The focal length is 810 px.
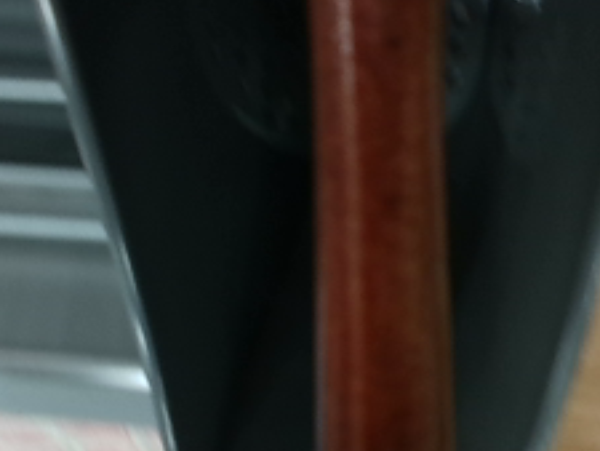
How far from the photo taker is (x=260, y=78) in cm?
20.2

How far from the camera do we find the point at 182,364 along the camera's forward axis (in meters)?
0.121

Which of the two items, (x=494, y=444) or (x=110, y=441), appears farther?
(x=110, y=441)

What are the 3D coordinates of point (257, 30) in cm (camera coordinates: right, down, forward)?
(-1.0, -4.6, 19.5)

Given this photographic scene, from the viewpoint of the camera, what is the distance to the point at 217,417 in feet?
0.463

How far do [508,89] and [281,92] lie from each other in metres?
0.064

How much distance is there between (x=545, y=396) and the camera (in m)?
0.099

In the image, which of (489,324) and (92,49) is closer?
(92,49)

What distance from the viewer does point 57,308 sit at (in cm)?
18.4

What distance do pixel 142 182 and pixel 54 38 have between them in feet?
0.085

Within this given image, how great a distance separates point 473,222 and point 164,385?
0.240 feet

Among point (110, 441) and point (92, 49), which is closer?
point (92, 49)

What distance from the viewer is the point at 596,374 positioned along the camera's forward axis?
0.330m

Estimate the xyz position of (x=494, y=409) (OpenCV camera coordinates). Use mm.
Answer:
(30, 28, 124)

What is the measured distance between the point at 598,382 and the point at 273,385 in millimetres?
217

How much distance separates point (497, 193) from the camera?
0.149m

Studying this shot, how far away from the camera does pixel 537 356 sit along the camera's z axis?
10.4cm
